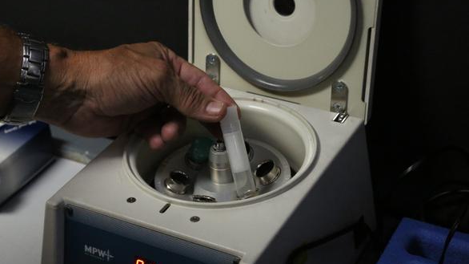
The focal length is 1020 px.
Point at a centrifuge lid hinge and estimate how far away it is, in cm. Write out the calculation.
Position in the image: (339, 101)
Edge pixels: (338, 80), (340, 122)
Size in the image = sqrt((340 - 338)^2 + (122 - 80)^2) = 42 px
True size: about 3.8 cm
Distance = focal length * true size / size in the image = 1020 * 3.8 / 42 = 92.3 cm
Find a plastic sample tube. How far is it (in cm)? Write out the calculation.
Position in the image: (238, 154)
Edge pixels: (227, 107), (247, 196)
Size in the image = sqrt((247 - 227)^2 + (196 - 107)^2) = 91 px
True size: about 7.8 cm
Distance = focal length * true size / size in the image = 1020 * 7.8 / 91 = 87.4 cm
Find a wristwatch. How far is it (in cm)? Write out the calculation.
Position in the image: (28, 82)
Edge pixels: (18, 123), (38, 40)
Size in the image = sqrt((38 - 18)^2 + (123 - 40)^2) = 85 px
True size: about 7.4 cm
Distance = focal length * true size / size in the image = 1020 * 7.4 / 85 = 88.8 cm
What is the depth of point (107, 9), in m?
1.137
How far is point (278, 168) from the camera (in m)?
0.902
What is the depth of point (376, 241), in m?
0.971
